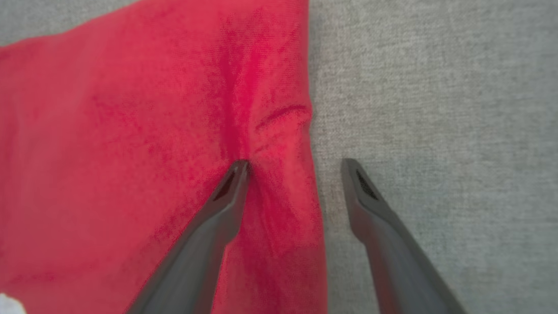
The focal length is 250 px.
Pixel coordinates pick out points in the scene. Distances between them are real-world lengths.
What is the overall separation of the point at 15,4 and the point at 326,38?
190 millimetres

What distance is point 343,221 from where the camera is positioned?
101 mm

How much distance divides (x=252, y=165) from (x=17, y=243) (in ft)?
0.45

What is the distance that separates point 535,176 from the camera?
83mm

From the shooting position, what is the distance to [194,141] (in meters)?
0.10

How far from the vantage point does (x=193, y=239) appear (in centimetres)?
7.1

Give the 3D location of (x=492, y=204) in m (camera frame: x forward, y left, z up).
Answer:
(0.087, -0.076, -0.017)

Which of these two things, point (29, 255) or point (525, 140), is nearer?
point (525, 140)

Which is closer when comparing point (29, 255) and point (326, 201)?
point (326, 201)

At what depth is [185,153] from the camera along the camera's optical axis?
0.341ft

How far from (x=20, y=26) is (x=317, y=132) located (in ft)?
0.61

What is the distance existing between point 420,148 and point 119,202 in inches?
4.92

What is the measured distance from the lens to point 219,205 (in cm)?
8.2

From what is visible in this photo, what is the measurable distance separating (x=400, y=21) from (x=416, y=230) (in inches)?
3.08

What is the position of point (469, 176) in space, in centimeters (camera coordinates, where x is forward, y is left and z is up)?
(8.8, -6.8, -0.7)

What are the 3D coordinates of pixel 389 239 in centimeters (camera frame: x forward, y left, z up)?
(7.4, -3.2, -2.4)

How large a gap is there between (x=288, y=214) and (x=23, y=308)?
0.537ft

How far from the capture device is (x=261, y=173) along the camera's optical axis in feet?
0.33

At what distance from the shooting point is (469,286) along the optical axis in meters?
0.09

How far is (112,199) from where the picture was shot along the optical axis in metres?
0.11
